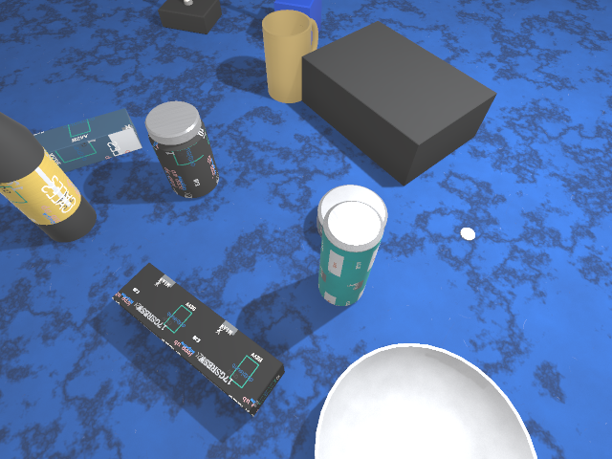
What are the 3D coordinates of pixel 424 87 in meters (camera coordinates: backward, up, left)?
(-0.503, 0.192, -0.160)

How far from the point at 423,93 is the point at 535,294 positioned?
287mm

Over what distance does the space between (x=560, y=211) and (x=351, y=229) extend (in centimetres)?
34.7

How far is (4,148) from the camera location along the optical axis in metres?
0.344

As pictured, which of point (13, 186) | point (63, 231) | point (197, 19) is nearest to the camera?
point (13, 186)

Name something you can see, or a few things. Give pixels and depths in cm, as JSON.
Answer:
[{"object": "jar", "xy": [183, 148], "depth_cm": 42.0}, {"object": "box", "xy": [393, 98], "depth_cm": 49.0}, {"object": "can", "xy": [348, 251], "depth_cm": 30.9}]

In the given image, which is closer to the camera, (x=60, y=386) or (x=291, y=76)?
(x=60, y=386)

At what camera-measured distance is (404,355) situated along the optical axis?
0.359 meters

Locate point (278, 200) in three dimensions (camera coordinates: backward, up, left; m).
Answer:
(-0.499, 0.039, 0.037)

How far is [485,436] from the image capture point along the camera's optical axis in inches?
13.30

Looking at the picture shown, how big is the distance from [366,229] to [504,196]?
29.2 cm

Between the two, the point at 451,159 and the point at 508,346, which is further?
the point at 451,159

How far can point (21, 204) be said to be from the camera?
394mm

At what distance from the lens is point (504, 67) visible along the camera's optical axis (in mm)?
658

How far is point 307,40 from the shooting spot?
20.90 inches

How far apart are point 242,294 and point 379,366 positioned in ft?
0.556

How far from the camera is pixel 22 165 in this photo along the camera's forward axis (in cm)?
36.1

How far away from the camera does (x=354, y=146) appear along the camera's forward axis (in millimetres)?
553
